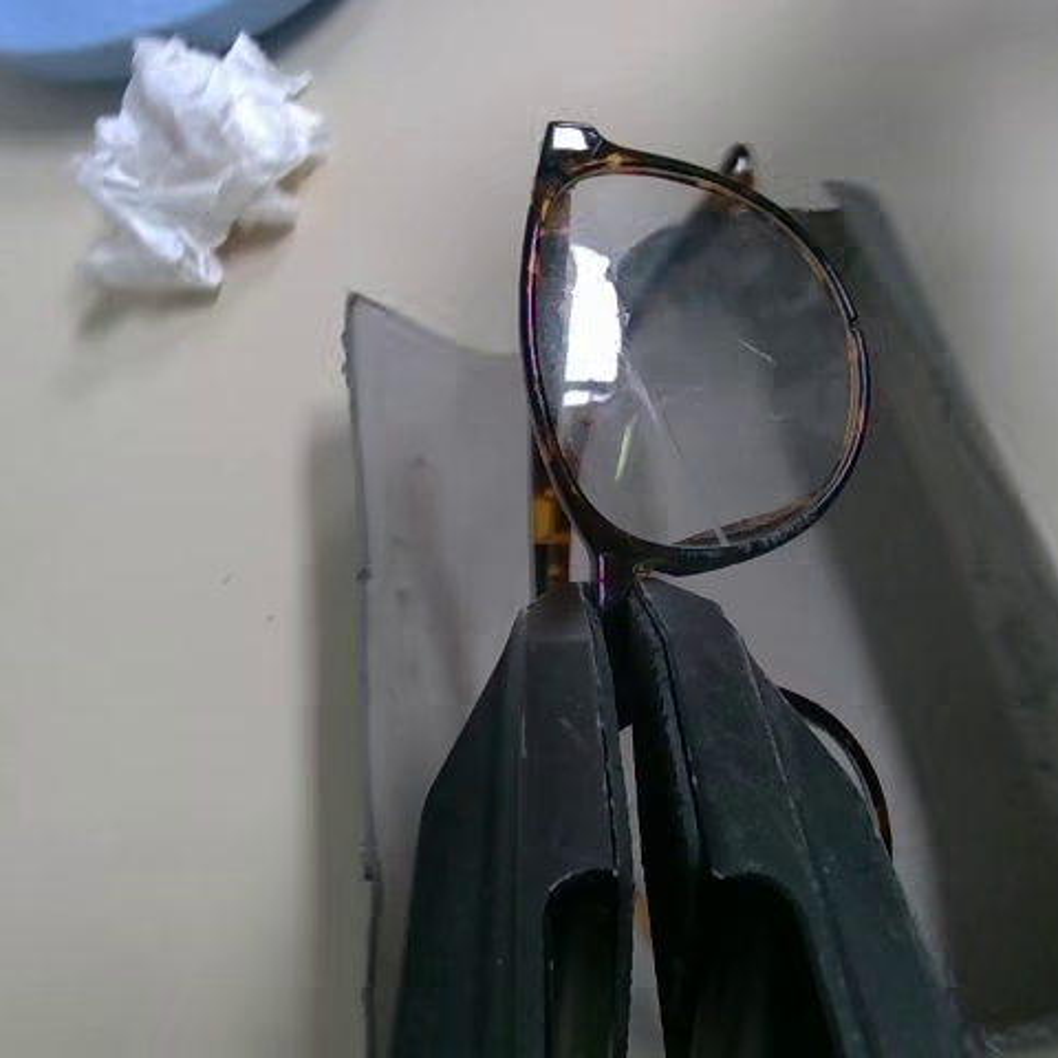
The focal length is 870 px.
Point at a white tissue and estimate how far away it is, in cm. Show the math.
Pixel: (206, 137)
Endpoints: (78, 162), (316, 162)
Size in pixels = 316 − 78 = 238 px
Physical size ≈ 6.5 cm
Depth = focal length × physical size ÷ size in pixels = 870 × 6.5 ÷ 238 = 23.8 cm
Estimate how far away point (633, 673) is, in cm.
8.5
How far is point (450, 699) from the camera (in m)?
0.17
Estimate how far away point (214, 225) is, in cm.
24.5
